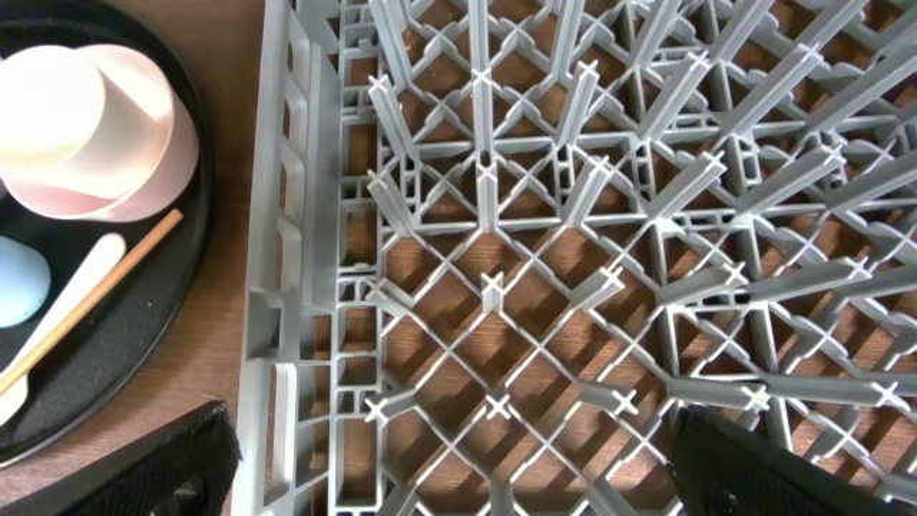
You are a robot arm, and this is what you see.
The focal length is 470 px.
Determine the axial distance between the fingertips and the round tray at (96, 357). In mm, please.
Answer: 179
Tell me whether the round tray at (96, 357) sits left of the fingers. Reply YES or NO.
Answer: YES
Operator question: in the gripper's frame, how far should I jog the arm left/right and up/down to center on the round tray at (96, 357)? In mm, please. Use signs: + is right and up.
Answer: (-241, -118)
